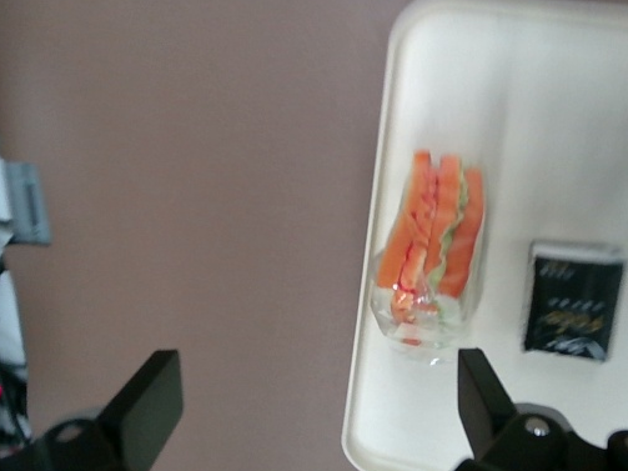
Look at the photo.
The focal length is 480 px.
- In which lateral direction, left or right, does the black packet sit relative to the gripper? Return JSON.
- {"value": "right"}
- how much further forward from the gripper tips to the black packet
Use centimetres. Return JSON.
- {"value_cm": 14.0}
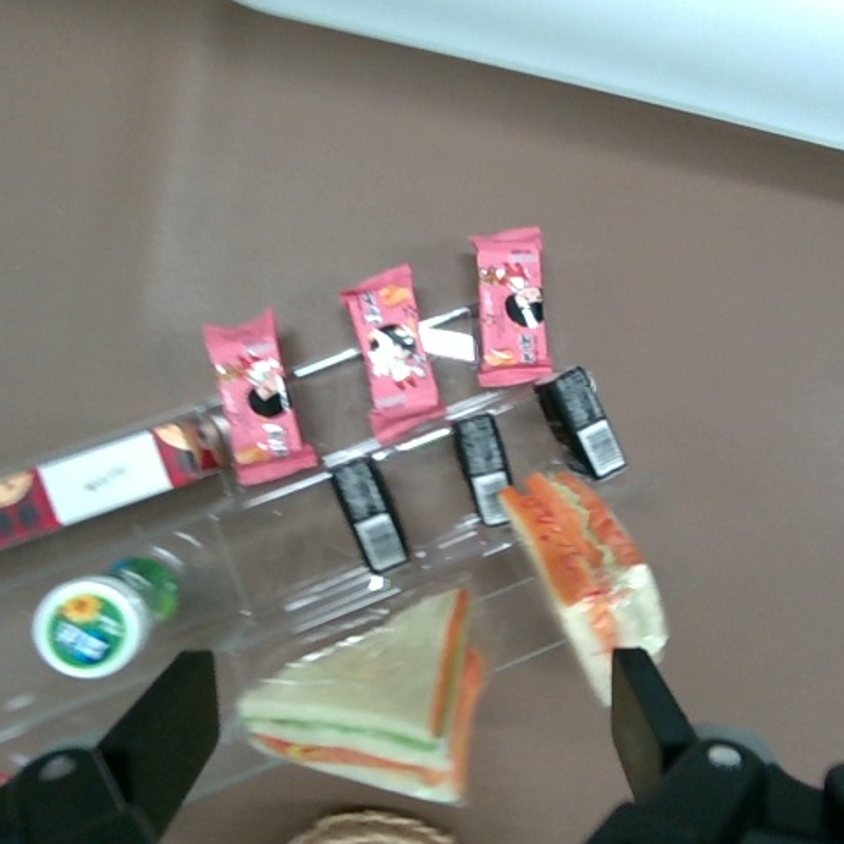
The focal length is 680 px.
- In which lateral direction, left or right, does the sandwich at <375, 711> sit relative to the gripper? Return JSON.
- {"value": "left"}
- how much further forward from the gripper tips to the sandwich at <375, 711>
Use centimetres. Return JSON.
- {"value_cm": 16.5}
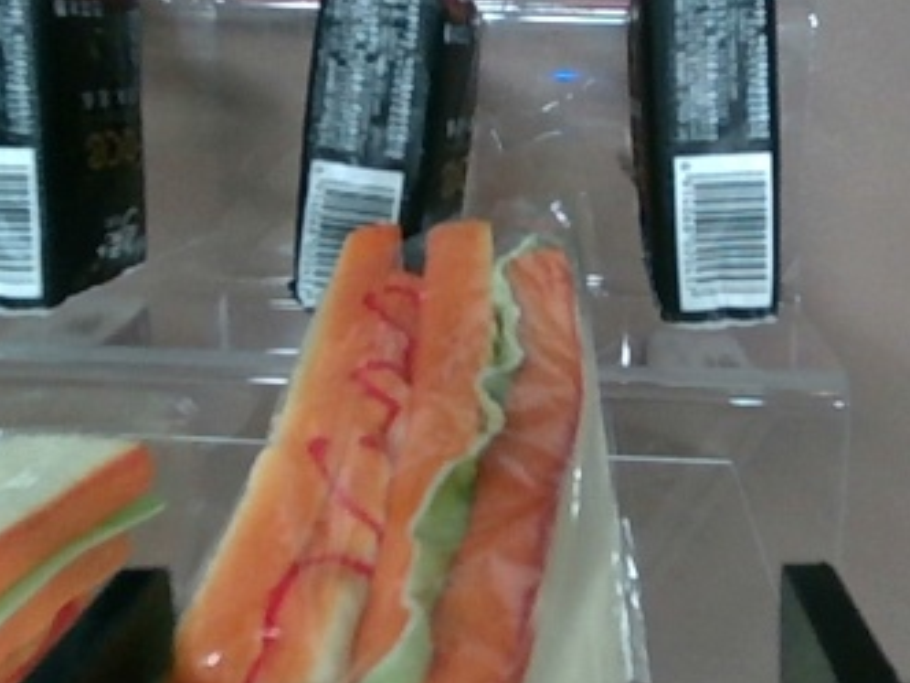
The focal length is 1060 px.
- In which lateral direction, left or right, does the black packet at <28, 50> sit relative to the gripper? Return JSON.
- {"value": "left"}
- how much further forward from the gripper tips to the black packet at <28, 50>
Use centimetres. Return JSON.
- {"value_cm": 7.1}
